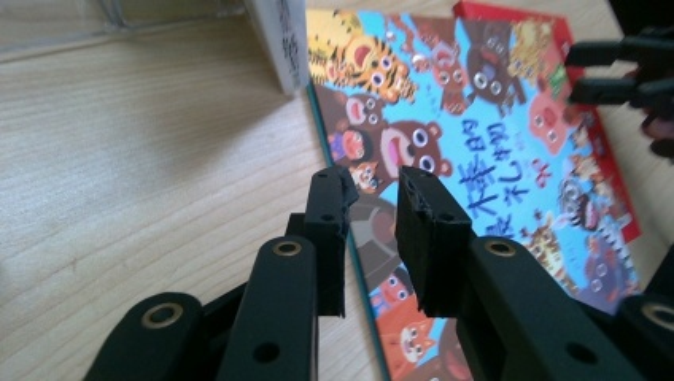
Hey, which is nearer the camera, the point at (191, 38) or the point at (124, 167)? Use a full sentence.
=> Between the point at (191, 38) and the point at (124, 167), the lens is nearest to the point at (124, 167).
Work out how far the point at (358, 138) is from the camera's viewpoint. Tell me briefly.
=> The depth of the point at (358, 138) is 20.7 cm.
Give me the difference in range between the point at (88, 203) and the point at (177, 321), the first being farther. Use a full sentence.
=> The depth of the point at (88, 203) exceeds that of the point at (177, 321) by 8.9 cm.
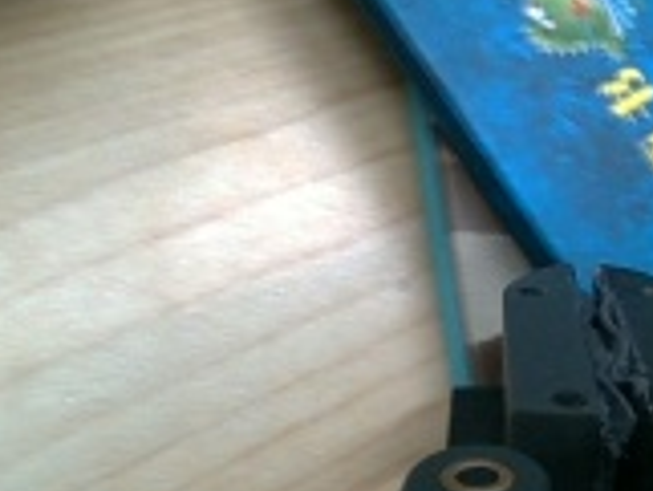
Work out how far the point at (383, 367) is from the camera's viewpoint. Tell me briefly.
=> The depth of the point at (383, 367) is 11.7 cm.
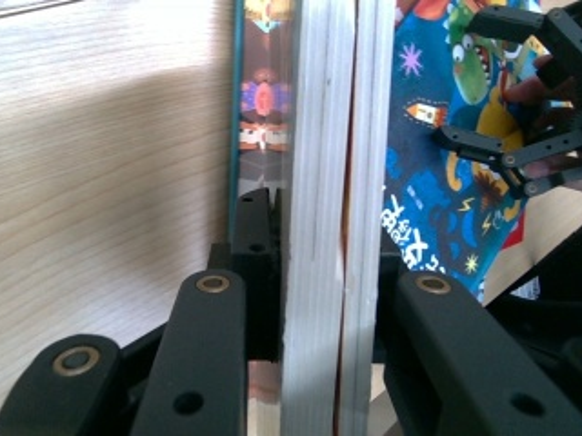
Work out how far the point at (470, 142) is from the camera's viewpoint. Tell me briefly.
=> The depth of the point at (470, 142) is 26.4 cm.
